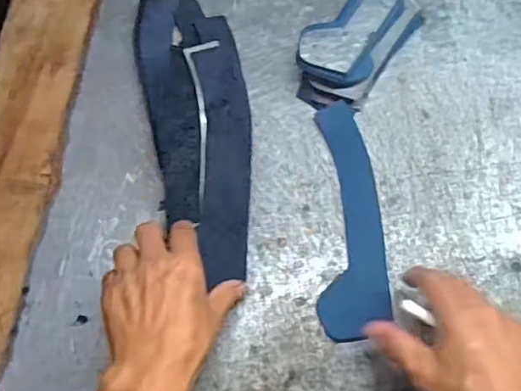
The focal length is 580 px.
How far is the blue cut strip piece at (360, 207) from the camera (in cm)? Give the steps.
Opposite edges: (336, 101), (357, 340)
Real span ≈ 22.4 cm
Span in pixels = √((357 - 336)² + (340 - 101)²) = 240 px
Depth = focal length · real span / span in pixels = 580 · 22.4 / 240 = 54.1 cm
